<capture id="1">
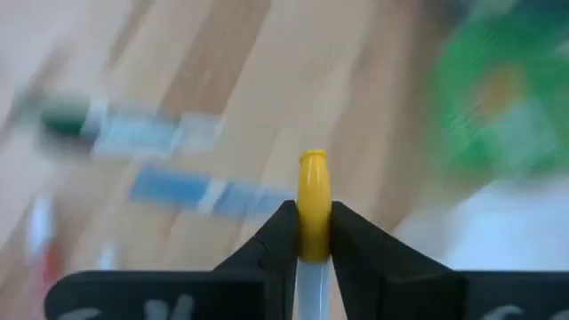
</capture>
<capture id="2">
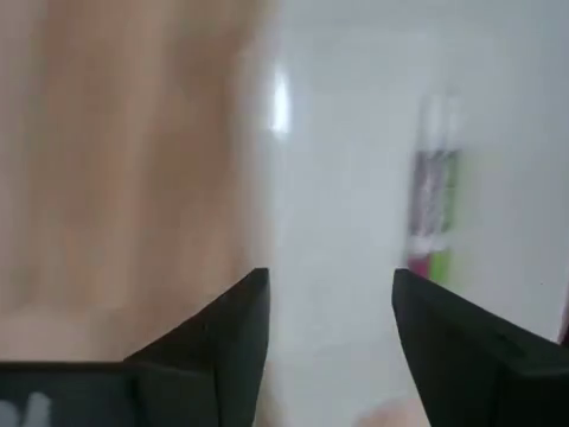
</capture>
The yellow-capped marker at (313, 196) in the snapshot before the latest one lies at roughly 9.5cm from the camera.
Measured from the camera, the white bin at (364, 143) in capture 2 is 20.1cm away.
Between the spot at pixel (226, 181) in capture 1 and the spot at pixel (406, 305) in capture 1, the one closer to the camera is the spot at pixel (406, 305) in capture 1.
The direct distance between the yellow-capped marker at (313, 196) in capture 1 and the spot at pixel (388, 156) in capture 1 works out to 14.6cm.
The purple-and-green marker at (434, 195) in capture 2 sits 22.7cm from the camera.
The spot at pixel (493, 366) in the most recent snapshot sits 5.9cm from the camera.
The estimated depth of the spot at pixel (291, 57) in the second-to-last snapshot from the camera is 22.9cm.
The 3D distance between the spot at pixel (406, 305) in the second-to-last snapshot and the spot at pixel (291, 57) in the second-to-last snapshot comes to 21.0cm.
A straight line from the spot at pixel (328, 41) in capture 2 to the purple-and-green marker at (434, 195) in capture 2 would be 10.8cm long.
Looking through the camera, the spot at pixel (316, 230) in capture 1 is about 9.4cm away.
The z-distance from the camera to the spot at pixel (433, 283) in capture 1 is 4.2cm.
